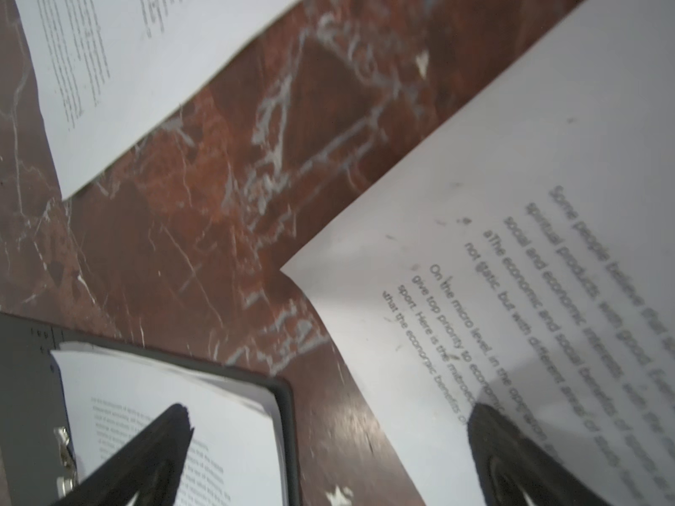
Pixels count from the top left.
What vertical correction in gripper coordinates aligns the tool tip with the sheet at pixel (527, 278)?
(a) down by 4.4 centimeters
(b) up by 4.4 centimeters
(b)
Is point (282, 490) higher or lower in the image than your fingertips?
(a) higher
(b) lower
(b)
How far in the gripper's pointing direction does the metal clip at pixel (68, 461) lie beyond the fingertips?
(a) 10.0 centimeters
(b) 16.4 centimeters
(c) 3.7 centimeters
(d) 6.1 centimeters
(a)
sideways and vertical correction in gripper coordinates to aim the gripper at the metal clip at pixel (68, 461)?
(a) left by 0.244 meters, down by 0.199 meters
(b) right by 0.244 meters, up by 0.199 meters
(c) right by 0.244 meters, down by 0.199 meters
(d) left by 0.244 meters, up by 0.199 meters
(a)
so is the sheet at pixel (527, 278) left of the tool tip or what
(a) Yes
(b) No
(b)
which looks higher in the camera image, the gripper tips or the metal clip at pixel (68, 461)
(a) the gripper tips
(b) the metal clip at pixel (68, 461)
(a)
